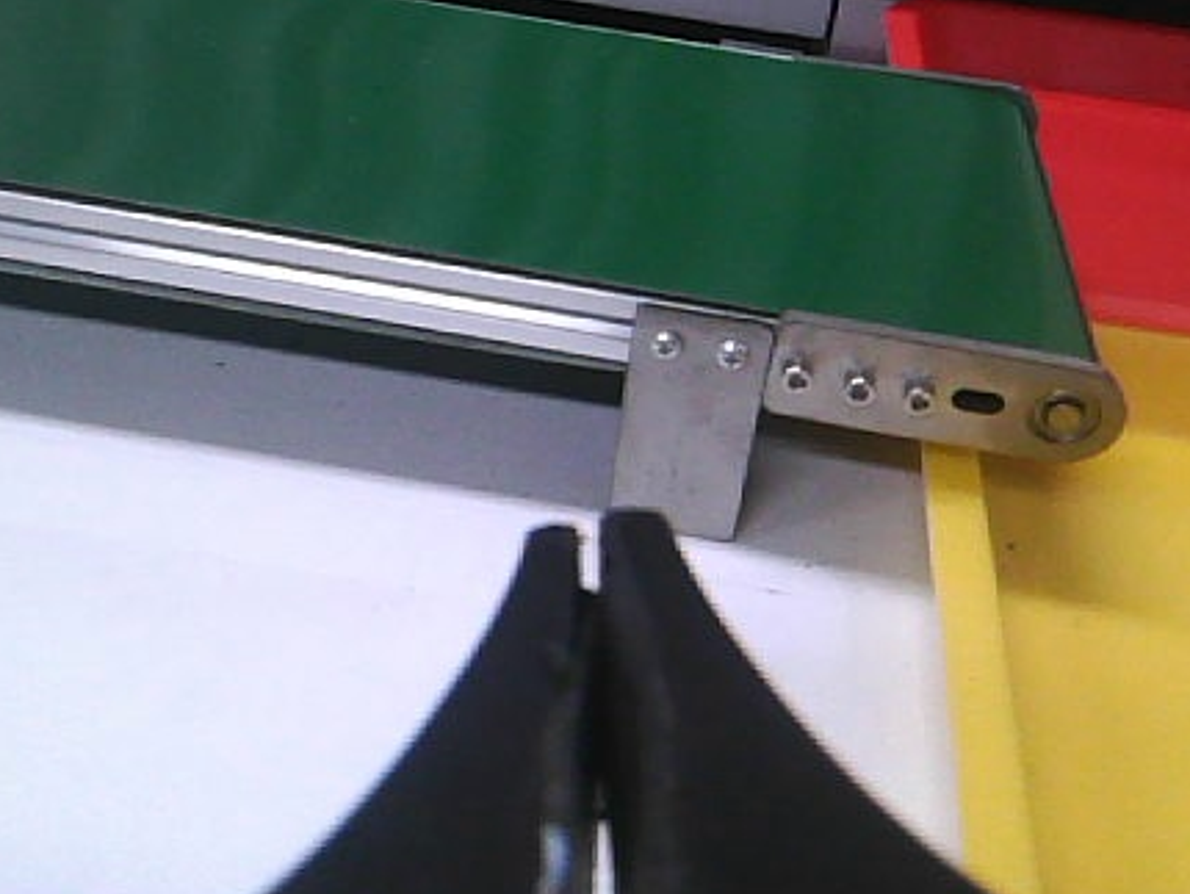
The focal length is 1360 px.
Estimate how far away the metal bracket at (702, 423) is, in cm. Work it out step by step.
Physical span ~ 3.3 cm
Endpoints: (624, 409), (754, 433)
Apparent span = sqrt((754 - 624)**2 + (433 - 409)**2) = 132 px
Depth = focal length * physical span / apparent span = 1360 * 3.3 / 132 = 34.0 cm
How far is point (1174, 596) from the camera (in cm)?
34.6
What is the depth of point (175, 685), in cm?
30.0
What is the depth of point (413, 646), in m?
0.315
